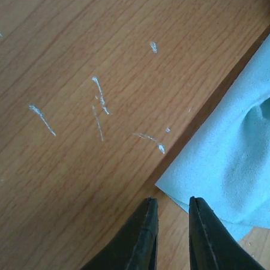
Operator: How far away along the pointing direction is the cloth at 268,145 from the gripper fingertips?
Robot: about 3.2 centimetres
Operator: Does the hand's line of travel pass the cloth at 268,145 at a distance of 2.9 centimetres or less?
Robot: no
